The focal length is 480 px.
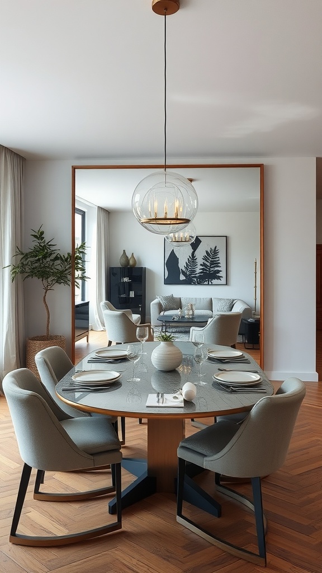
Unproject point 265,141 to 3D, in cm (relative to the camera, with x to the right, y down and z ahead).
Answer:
(105, -146, 484)

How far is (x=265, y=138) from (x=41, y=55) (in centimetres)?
251

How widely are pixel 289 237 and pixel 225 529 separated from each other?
3758 millimetres

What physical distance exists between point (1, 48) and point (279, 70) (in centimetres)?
175

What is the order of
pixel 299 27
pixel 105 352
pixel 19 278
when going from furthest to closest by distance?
pixel 19 278 > pixel 105 352 > pixel 299 27

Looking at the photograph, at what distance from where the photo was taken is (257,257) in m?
5.49

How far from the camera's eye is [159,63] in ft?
10.0

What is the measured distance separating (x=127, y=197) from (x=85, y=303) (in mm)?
1343

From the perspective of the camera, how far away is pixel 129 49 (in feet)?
9.41

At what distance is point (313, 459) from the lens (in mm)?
3262

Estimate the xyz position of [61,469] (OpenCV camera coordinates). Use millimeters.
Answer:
(-446, 823, 2160)

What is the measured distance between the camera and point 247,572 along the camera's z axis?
2.03 meters

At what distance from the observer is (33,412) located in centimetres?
208

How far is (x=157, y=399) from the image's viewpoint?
220cm

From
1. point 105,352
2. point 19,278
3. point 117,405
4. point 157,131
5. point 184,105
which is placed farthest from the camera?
point 19,278

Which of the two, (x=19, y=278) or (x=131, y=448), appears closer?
(x=131, y=448)

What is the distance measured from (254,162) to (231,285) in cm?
143

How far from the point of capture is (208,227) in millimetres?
5496

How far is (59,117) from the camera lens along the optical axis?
13.5 feet

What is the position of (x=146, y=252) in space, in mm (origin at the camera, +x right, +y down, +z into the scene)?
(-172, -399, 5574)

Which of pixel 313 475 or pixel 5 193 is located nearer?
pixel 313 475

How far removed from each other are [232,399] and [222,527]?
0.70 meters

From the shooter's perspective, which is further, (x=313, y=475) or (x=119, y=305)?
(x=119, y=305)
